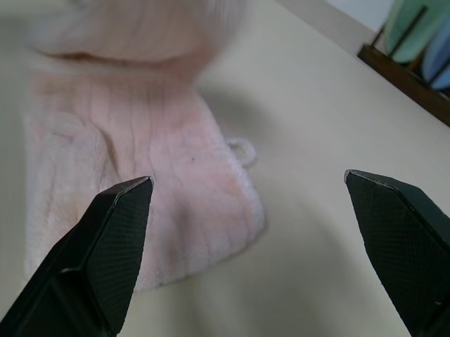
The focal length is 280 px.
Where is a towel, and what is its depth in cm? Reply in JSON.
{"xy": [116, 114], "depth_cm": 19.5}
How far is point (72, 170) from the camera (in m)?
0.155
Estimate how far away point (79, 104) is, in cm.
19.2
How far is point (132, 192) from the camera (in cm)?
8.3
